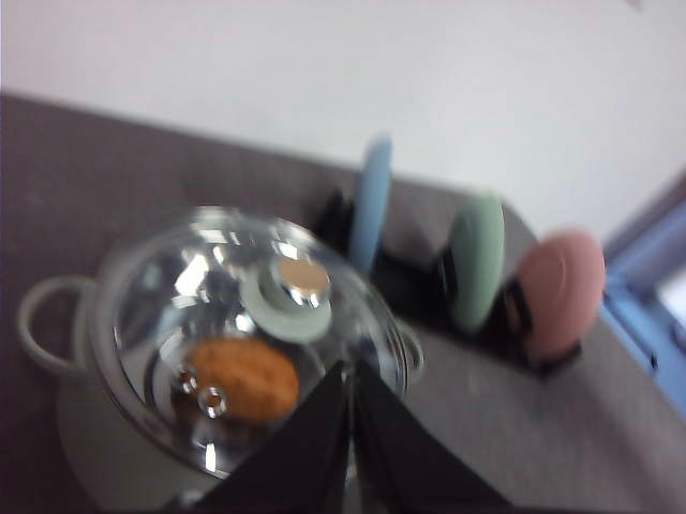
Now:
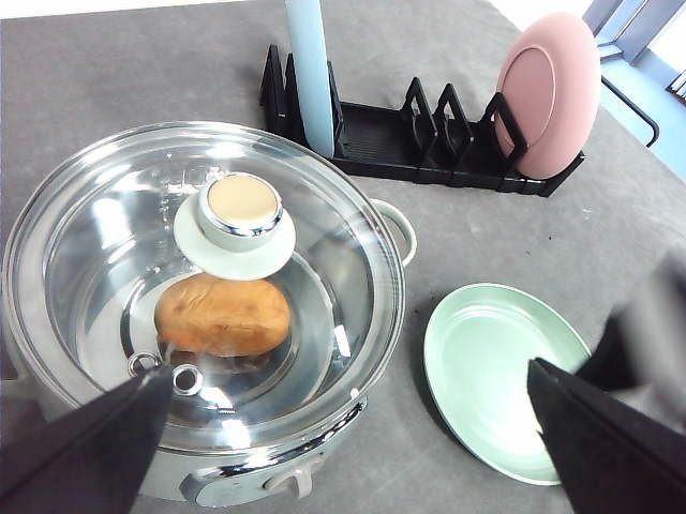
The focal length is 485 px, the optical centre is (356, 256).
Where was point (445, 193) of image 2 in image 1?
[451, 347]
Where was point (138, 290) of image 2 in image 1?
[174, 338]
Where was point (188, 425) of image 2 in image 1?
on the gripper
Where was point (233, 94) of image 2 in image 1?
[293, 219]
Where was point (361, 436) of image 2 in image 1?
out of view
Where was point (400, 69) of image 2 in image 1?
[434, 243]
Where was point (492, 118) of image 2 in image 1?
[504, 297]
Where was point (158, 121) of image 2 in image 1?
hidden
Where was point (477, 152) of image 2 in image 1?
[487, 320]
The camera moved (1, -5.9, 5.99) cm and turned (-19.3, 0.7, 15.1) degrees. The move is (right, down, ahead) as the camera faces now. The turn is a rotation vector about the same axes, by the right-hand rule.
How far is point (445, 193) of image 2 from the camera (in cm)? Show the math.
Same point in image 1: (451, 347)
Lens distortion: small
Without the rotation = (451, 347) rotated by (19.3, -0.7, -15.1) degrees = (444, 157)
Parallax in y = 157 - 193 = -36 px
Pixels from centre = 157 - 256 = -99 px
Depth = (focal length * move down - pixels from centre * move ahead) / parallax = (485 * (-5.9) - (-99) * 5.99) / (-36) = (-2861.5 - (-593.01)) / (-36) = -2268.49 / (-36) = 63.0 cm
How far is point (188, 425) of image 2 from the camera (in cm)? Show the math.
Same point in image 1: it moves with the camera, so can't triangulate
Depth by eye ~ 10.8 cm
